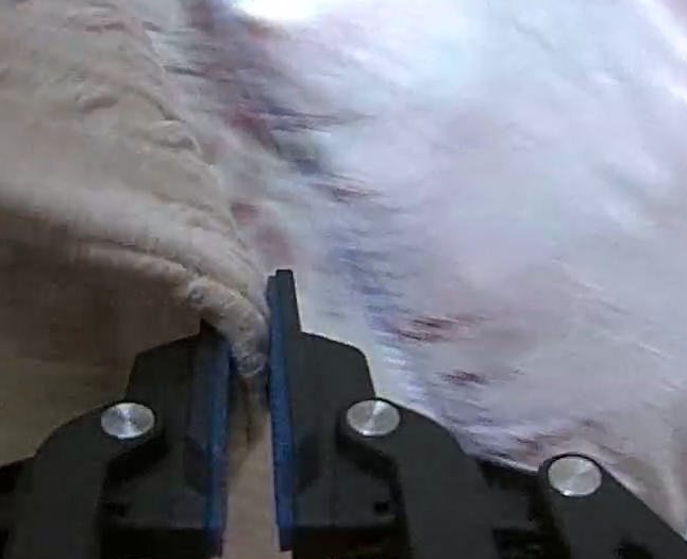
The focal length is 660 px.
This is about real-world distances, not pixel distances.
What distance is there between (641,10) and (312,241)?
19.7 cm

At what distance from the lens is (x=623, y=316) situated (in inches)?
12.35

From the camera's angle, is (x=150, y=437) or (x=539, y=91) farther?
(x=539, y=91)

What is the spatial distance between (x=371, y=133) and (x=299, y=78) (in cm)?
4.2

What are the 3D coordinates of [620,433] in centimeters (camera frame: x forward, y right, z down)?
(35.7, 16.4, 9.7)

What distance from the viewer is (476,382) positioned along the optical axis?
352 mm

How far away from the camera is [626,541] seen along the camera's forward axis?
0.065 meters

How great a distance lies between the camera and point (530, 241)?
11.74 inches

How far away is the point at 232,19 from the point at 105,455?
25.9 cm

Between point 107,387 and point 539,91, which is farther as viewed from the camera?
point 539,91

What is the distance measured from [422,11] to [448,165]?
6.9 centimetres

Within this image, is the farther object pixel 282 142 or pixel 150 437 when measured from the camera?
pixel 282 142

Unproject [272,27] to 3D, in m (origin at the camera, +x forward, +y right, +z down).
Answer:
(0.280, -0.031, -0.114)

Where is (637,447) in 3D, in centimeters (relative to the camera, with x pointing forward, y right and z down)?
(36.4, 17.9, 10.9)

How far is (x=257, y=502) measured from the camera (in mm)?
198

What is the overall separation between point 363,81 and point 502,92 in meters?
0.063

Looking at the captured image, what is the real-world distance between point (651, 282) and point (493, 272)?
0.275ft

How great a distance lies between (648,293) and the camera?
307 mm

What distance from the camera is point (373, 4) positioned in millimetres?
269

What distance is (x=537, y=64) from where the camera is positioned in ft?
0.890

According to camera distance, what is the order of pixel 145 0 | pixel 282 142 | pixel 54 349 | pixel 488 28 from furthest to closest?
pixel 282 142 → pixel 488 28 → pixel 145 0 → pixel 54 349

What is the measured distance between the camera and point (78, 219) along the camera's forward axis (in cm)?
10.2

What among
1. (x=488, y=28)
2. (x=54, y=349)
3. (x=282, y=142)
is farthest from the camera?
(x=282, y=142)
